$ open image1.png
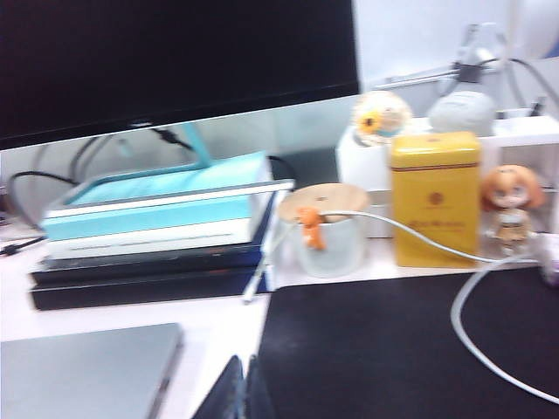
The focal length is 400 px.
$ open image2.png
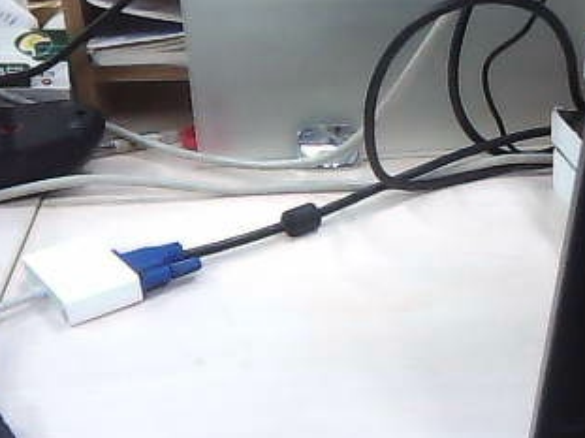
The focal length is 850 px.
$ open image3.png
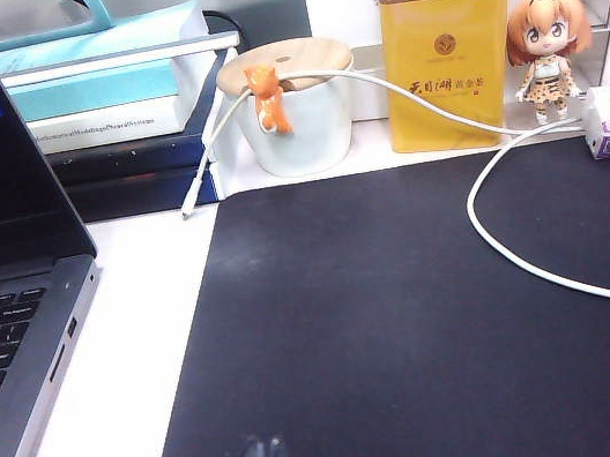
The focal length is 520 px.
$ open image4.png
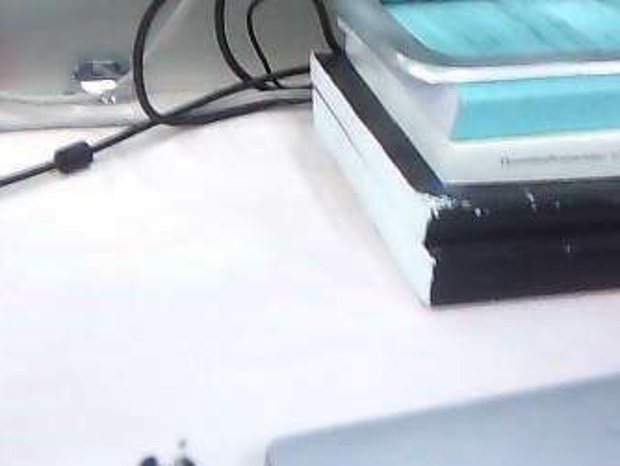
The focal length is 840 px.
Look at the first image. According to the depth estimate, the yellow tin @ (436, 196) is 396 mm from the camera.
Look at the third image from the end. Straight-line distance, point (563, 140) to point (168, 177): 254 mm.
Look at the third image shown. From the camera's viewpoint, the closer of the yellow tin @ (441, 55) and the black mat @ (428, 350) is the black mat.
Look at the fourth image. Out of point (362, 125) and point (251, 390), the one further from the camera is point (362, 125).
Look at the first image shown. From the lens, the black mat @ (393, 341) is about 337 mm away.
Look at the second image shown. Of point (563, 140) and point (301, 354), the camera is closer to point (301, 354).
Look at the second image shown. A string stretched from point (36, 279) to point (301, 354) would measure 148 mm.
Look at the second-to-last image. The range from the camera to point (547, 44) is 373 mm.
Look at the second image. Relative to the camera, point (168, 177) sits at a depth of 573 mm.
